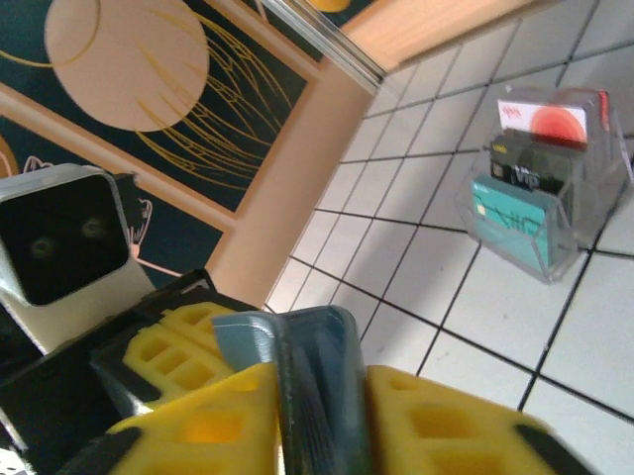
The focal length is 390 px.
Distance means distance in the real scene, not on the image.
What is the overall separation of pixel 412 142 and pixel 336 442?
21.53 inches

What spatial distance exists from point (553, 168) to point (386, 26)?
1.733 ft

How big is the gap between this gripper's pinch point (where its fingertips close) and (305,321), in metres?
0.02

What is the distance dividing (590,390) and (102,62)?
774mm

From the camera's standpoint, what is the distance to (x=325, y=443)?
0.242 ft

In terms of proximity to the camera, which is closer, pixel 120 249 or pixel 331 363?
pixel 331 363

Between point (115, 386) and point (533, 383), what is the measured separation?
274 mm

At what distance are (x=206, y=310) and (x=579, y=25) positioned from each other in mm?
477

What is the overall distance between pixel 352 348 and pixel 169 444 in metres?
0.04

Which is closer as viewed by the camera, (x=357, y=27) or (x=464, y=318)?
(x=464, y=318)

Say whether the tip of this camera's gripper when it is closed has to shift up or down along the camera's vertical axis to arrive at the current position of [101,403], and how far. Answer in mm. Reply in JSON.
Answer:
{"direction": "down", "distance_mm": 27}

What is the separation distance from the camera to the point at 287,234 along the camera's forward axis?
2.638ft

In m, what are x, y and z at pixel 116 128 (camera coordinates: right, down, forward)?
(-0.345, -0.196, 0.669)

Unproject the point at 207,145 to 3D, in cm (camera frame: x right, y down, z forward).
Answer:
(-20.5, -18.0, 73.4)

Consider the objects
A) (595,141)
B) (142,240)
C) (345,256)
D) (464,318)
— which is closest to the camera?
(595,141)

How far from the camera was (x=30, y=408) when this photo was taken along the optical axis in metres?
0.13

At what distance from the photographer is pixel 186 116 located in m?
0.71

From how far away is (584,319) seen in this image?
0.27 metres

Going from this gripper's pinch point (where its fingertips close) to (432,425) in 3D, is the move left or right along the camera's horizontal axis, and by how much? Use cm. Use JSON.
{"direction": "right", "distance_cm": 1.8}

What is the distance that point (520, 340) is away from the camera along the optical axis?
29.9 cm

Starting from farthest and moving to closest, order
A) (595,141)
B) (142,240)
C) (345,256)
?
(142,240) > (345,256) > (595,141)

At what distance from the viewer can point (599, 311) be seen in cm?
26.4

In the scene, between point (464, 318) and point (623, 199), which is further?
point (464, 318)

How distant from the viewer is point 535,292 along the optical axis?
1.011ft

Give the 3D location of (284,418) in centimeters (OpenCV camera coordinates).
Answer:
(-0.6, 3.5, 7.8)

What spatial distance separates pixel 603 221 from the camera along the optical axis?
0.29 meters

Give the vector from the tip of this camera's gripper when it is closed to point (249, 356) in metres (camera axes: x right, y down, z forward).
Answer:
(-0.022, -0.001, 0.021)
